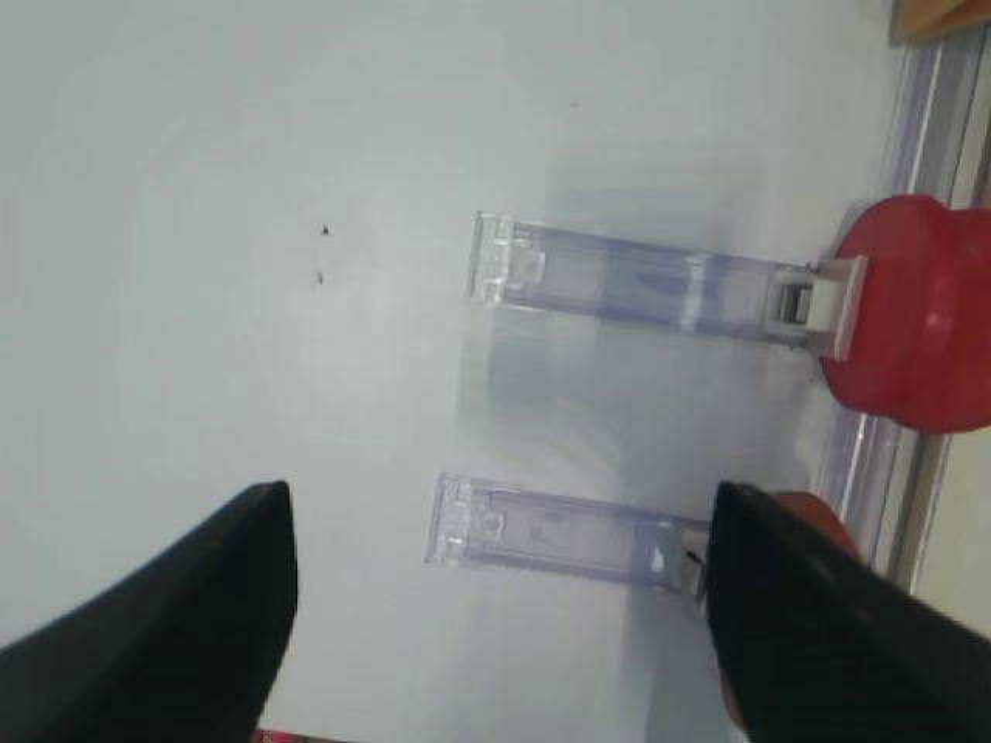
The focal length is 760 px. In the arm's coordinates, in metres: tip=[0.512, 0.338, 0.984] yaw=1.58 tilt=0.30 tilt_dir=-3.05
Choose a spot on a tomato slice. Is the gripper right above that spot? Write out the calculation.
Tomato slice: pixel (915, 333)
Spot straight below the gripper: (507, 367)
Gap right in the image ≈ 0.131 m
Gap up in the image ≈ 0.019 m
Image right, in the arm's axes = (cos(yaw), sin(yaw)) = (cos(1.58), sin(1.58)) = (-0.009, 1.000)
Image up, in the arm's axes = (-sin(yaw), cos(yaw)) = (-1.000, -0.009)
Move = gap right × image right + gap up × image up = 0.131 × (-0.009, 1.000) + 0.019 × (-1.000, -0.009) = (-0.020, 0.131) m
New position = tip + move = (0.512, 0.338) + (-0.020, 0.131) = (0.492, 0.469) m
Length of the move = √((-0.020)² + 0.131²) = 0.133 m
Lined up (within 0.02 m)? 0.133 ≥ 0.02, so no
